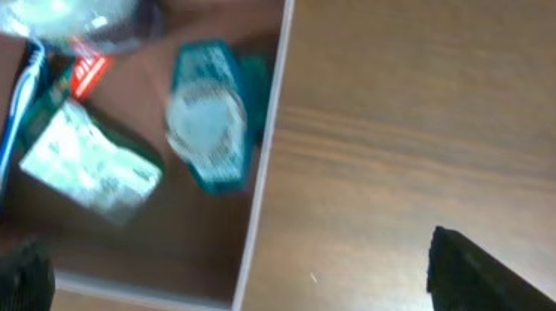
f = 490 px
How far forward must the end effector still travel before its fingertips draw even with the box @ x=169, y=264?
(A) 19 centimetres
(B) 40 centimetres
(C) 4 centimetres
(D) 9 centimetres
A
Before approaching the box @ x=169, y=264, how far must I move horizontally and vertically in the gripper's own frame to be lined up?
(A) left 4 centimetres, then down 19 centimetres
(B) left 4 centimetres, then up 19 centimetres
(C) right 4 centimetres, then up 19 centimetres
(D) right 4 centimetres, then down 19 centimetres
A
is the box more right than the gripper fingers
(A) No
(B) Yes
A
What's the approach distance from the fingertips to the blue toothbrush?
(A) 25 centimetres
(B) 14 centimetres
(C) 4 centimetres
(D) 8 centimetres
A
